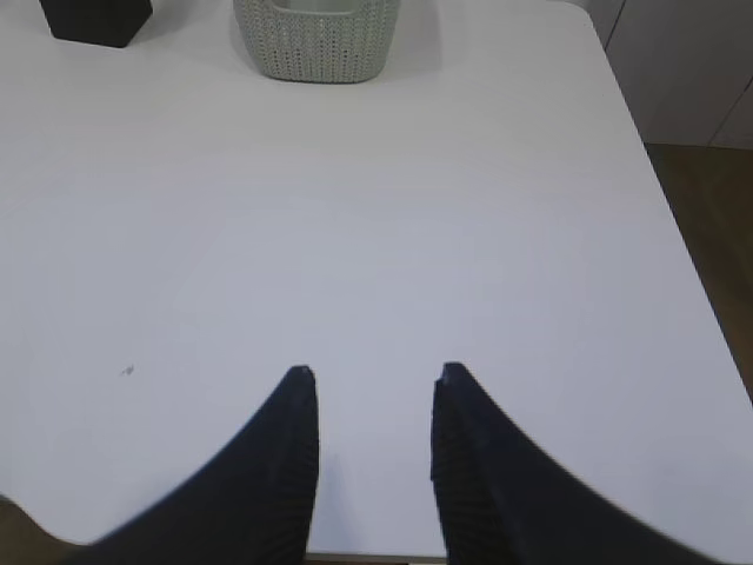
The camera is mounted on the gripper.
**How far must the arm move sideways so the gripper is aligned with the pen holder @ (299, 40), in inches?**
Something like 2 inches left.

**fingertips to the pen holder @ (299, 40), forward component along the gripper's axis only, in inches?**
Approximately 17 inches.

